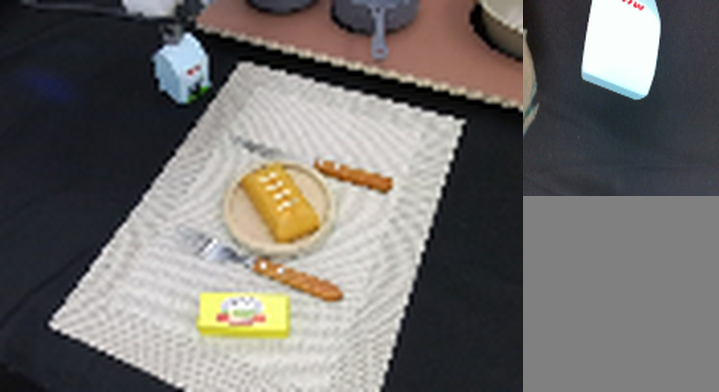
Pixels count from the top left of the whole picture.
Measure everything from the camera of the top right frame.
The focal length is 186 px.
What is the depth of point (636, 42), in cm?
13.1
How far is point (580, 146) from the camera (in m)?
0.254
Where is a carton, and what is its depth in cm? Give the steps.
Pixel: (623, 46)
Opposite edges: (586, 40), (657, 51)
Size in the image = sqrt((657 - 586)^2 + (51 - 40)^2) = 72 px
Physical size: about 5.1 cm
Distance = focal length * physical size / size in the image = 186 * 5.1 / 72 = 13.2 cm
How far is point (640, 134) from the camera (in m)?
0.249
